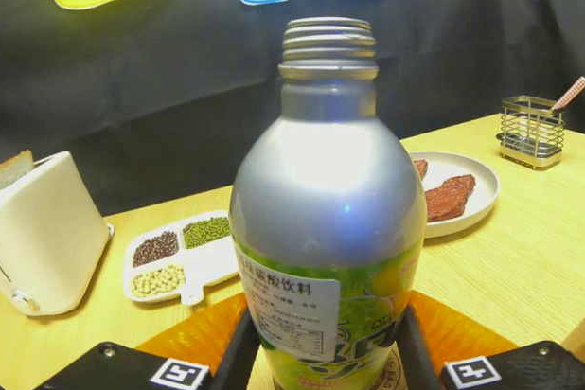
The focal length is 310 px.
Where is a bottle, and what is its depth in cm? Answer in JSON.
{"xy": [326, 211], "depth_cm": 7.5}
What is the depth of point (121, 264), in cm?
29.1
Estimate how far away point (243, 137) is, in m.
0.532
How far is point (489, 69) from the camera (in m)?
0.702
